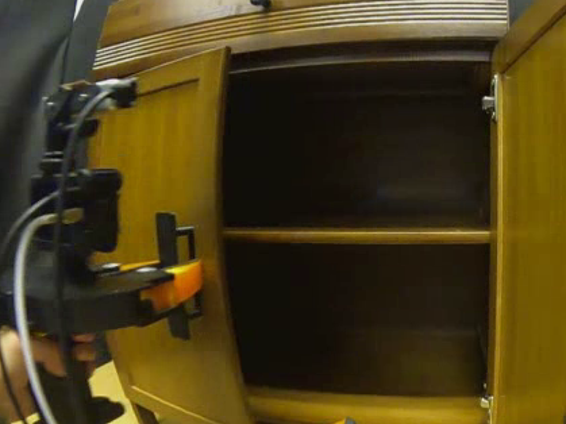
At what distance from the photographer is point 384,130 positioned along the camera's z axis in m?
0.516

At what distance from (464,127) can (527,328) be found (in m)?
0.355

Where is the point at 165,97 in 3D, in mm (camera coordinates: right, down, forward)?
(-96, -95, 315)

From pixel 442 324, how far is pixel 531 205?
0.377m

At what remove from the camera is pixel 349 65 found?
0.324m

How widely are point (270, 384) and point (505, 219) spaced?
0.310 meters

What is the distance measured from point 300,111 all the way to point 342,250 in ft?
0.690

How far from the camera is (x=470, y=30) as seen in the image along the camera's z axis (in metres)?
0.257

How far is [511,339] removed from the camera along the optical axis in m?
0.226

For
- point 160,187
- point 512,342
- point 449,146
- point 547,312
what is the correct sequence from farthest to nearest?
point 449,146 → point 160,187 → point 512,342 → point 547,312

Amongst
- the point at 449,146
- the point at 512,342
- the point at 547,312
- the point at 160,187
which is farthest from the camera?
the point at 449,146

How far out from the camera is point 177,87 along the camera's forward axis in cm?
30.5

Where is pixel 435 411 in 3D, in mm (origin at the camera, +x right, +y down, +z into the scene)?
(119, 199, 323)

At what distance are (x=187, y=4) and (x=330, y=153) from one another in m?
0.281

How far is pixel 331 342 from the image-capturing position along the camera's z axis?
0.532 meters

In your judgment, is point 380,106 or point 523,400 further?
point 380,106

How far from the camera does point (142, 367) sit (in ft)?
1.203

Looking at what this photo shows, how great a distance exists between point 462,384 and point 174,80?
0.398 m

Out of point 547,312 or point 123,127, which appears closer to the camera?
point 547,312

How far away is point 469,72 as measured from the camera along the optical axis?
321 mm

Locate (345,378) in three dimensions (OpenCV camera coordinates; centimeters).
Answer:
(5.4, 19.6, 42.0)

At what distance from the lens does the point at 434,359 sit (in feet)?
1.446

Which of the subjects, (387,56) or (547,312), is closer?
(547,312)
